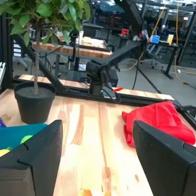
the red cloth at column 158, row 121 camera range - 611 mm
d(the red cloth at column 158, row 121, the spot at pixel column 67, row 87) - 375 mm
more remote of the spot at pixel column 141, row 27 and the spot at pixel column 172, row 54 - the spot at pixel column 172, row 54
d(the spot at pixel column 36, row 25, the spot at pixel column 126, row 102) - 471 mm
the spot at pixel column 184, row 126 minus the spot at pixel column 36, row 25 depth - 181 mm
the spot at pixel column 189, row 27 to the spot at pixel column 126, row 102 depth separation - 3549 mm
